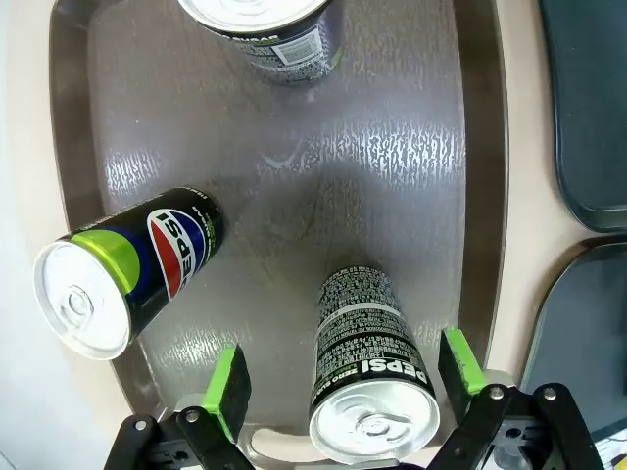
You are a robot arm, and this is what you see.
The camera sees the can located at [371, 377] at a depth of 12.0 cm.
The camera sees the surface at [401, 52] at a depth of 18.7 cm.
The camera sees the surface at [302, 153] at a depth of 21.0 cm.
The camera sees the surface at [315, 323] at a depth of 24.5 cm.
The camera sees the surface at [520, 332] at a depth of 24.7 cm.
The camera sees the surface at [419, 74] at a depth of 19.1 cm.
